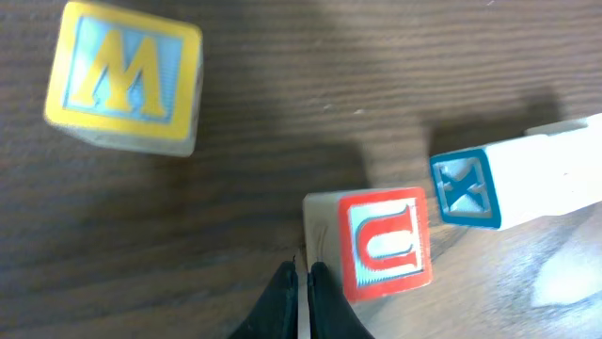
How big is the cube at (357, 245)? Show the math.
Real size ≈ 4.0 cm
Edge pixels: (307, 249), (429, 240)
Size in pixels = √((429 − 307)² + (249 − 240)²) = 122 px
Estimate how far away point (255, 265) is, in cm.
10.6
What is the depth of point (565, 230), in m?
0.156
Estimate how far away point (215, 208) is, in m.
0.103
